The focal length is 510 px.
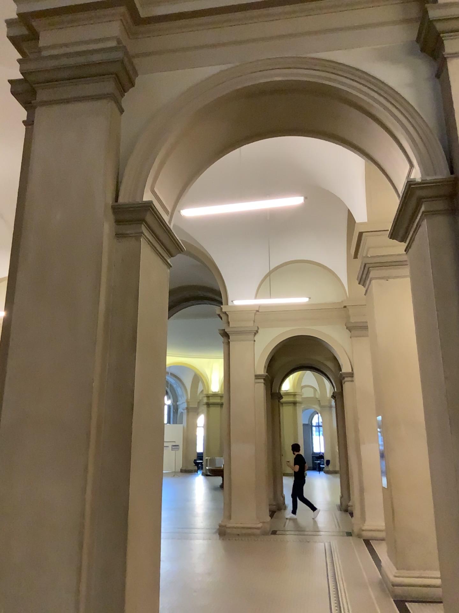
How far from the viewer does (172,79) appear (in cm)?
356

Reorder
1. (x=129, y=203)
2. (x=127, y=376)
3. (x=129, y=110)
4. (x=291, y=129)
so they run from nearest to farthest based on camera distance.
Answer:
(x=127, y=376)
(x=129, y=203)
(x=129, y=110)
(x=291, y=129)

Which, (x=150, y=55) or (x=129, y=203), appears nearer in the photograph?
(x=129, y=203)

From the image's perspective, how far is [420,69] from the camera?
324cm

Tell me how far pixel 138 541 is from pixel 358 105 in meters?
2.99

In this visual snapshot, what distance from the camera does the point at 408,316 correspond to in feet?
11.7

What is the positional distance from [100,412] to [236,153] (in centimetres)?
237

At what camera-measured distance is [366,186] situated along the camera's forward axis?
4051mm

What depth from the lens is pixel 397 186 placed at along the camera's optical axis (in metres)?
3.58

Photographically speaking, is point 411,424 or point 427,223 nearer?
point 427,223

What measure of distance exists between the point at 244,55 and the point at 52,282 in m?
2.02

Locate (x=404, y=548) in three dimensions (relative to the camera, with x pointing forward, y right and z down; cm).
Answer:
(338, 117, 165)

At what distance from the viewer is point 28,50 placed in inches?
138

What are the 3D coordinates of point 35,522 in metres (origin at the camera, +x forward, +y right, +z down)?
(2.69, -1.02, 1.17)

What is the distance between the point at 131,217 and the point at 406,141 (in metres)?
1.78

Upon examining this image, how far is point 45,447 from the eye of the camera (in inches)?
110

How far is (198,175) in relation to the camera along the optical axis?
403cm

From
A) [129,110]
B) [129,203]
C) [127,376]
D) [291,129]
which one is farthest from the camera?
[291,129]

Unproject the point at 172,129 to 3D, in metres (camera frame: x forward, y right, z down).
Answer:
(3.46, -0.38, -1.16)

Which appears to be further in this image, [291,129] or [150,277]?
[291,129]

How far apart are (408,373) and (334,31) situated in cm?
238

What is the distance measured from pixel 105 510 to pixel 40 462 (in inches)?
17.3

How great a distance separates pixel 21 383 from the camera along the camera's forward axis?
9.64ft
